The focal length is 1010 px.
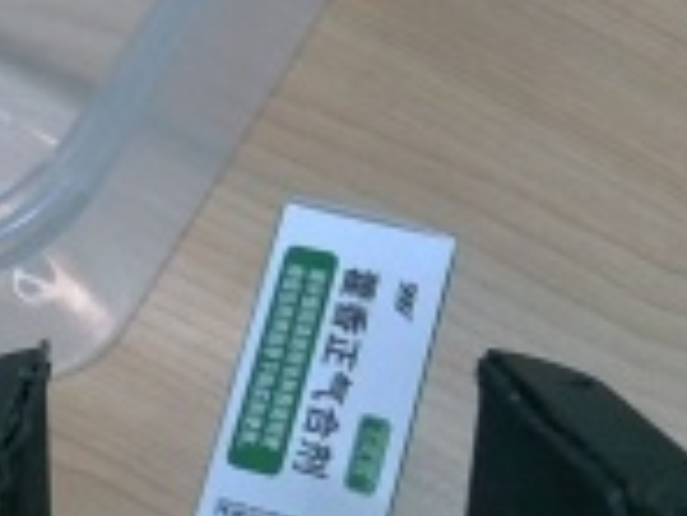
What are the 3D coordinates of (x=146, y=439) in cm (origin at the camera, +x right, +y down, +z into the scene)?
(-4.8, 4.4, 23.7)

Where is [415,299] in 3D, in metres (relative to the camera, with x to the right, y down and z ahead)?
(0.010, 0.007, 0.157)

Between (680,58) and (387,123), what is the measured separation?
0.257 feet

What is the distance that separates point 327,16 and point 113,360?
0.110m

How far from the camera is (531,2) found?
29.0 centimetres

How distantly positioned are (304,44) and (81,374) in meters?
0.107

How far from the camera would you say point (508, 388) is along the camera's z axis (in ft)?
0.321

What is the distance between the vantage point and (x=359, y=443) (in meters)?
0.148

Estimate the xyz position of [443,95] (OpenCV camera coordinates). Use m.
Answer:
(0.024, -0.042, 0.277)

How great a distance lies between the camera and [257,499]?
0.473 feet

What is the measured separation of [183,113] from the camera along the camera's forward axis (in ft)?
0.874

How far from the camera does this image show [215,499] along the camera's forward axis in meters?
0.144

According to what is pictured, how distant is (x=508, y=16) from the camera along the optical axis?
0.288 meters

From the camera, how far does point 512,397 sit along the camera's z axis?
0.096 m

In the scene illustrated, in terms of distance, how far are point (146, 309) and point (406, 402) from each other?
113 millimetres

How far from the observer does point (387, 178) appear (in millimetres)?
267

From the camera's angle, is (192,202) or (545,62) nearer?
(192,202)

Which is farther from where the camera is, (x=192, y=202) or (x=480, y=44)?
(x=480, y=44)

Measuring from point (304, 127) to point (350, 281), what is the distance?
120mm

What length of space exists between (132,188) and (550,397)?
18.4cm
